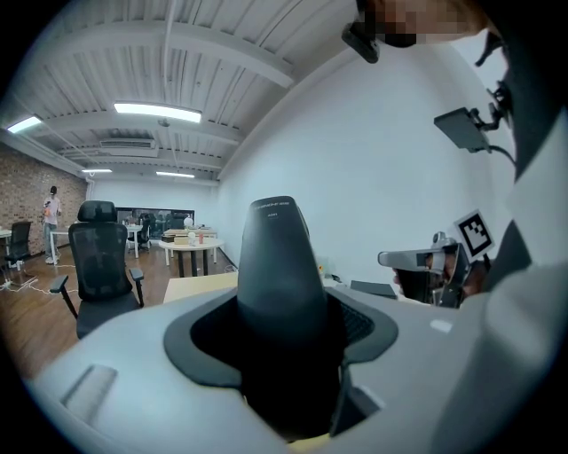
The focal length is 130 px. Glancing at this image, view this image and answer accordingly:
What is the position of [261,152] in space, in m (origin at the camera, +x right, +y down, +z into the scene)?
(-0.350, -1.121, 1.876)

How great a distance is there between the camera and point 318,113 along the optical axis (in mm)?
1001

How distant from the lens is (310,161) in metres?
1.106

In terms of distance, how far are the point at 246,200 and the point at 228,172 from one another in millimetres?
1809

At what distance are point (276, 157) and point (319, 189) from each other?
0.843 m

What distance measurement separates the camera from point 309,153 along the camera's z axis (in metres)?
1.113

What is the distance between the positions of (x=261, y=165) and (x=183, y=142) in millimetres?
2588

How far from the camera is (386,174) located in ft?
2.025

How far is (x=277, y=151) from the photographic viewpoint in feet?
5.030

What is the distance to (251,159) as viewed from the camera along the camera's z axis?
218.3cm

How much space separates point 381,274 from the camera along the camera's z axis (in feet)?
2.076

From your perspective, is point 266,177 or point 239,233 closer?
point 266,177

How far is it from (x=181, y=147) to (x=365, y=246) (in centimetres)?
443.6

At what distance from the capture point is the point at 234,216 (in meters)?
2.814

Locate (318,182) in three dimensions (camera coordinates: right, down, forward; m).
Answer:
(0.273, -0.358, 1.037)

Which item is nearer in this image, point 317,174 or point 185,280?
point 185,280

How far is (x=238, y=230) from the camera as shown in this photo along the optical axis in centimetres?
260.3

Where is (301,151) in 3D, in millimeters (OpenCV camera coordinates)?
(164, -733, 1197)

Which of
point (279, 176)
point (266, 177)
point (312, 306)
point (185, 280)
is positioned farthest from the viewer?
point (266, 177)

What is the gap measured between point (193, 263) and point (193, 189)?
399.7cm

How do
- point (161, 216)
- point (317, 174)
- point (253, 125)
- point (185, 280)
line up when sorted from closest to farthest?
point (185, 280) → point (317, 174) → point (253, 125) → point (161, 216)

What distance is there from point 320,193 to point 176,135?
3510mm

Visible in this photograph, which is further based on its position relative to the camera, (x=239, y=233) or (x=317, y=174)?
(x=239, y=233)
